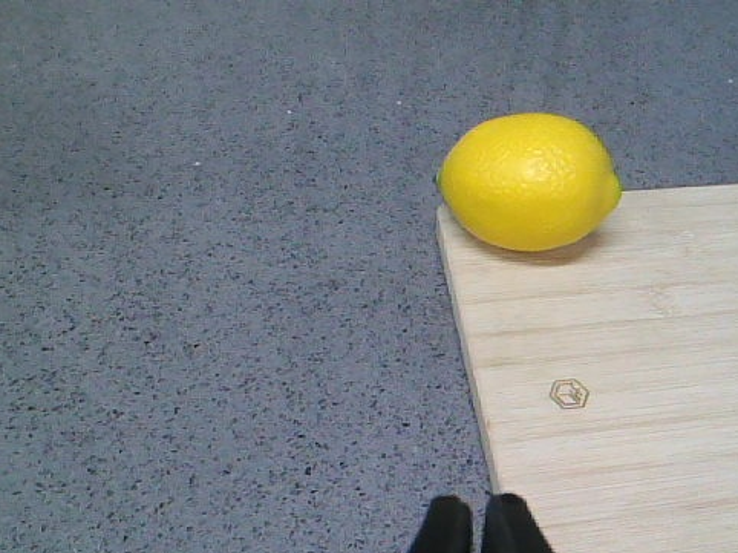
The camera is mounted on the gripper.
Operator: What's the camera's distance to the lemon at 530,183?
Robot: 346 millimeters
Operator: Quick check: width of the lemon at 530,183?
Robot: 78 millimeters
